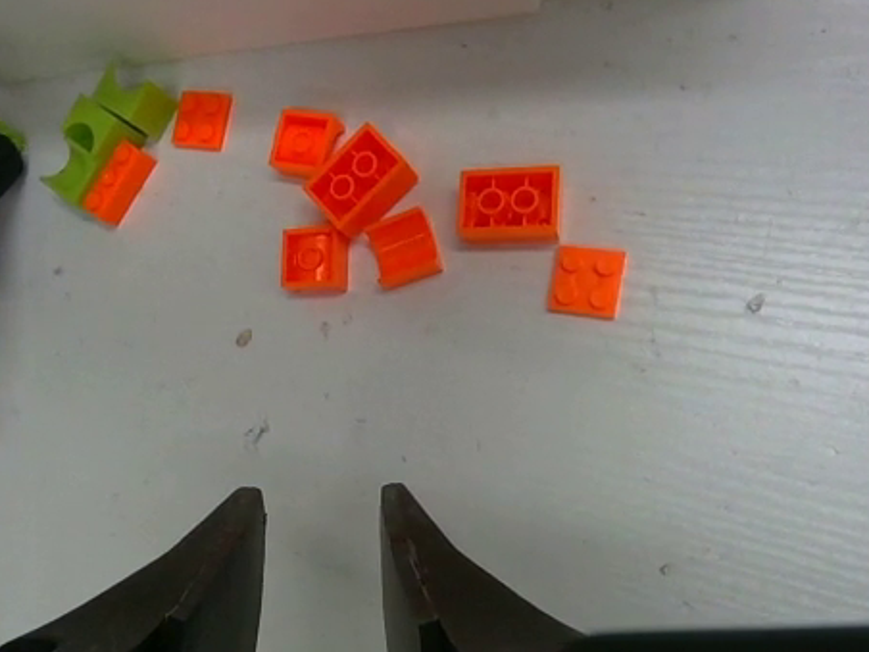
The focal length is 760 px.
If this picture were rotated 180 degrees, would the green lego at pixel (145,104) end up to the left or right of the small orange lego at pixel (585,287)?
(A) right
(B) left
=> (A) right
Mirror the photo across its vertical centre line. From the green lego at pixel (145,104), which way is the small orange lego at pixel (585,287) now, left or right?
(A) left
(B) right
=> (A) left
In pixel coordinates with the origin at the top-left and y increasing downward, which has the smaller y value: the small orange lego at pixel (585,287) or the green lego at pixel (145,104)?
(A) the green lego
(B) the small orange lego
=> (A) the green lego
